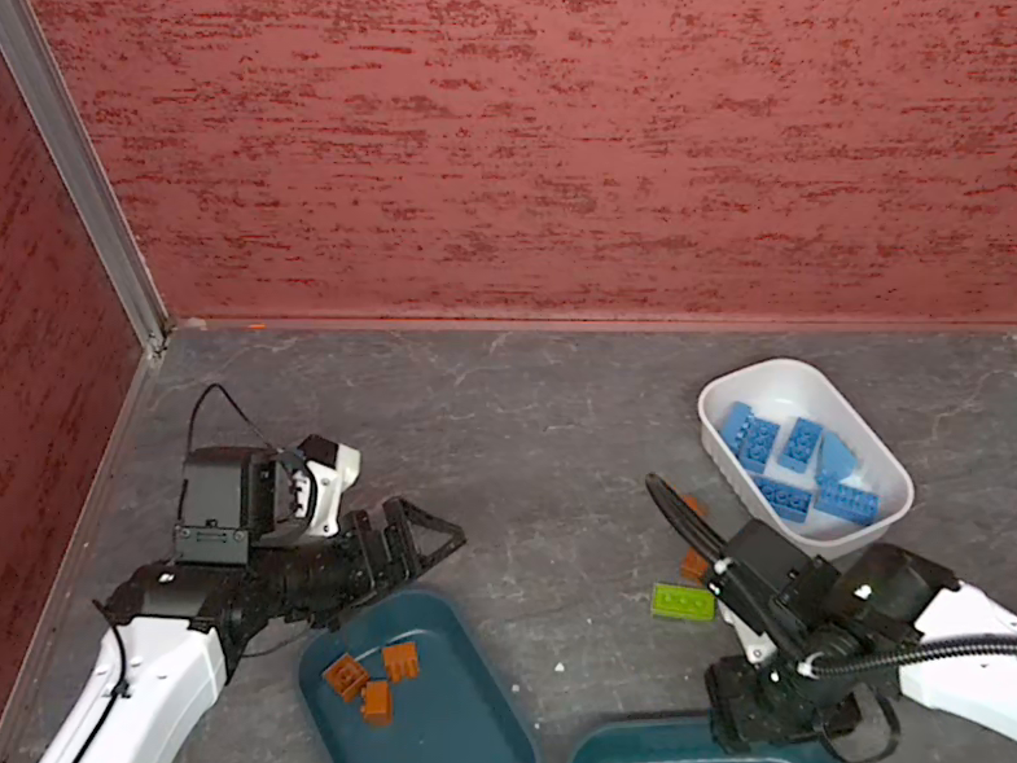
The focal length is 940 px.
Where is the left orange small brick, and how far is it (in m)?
(350, 679), 0.904 m
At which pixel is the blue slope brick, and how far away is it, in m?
(834, 459), 1.109 m
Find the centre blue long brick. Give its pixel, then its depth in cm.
(797, 450), 109.9 cm
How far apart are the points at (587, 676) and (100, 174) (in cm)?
80.4
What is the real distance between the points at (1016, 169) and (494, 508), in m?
0.730
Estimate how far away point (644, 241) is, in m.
1.172
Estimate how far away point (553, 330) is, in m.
1.262
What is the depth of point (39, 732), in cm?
89.3
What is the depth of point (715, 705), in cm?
72.2
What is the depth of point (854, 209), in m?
1.138
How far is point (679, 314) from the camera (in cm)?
128.2
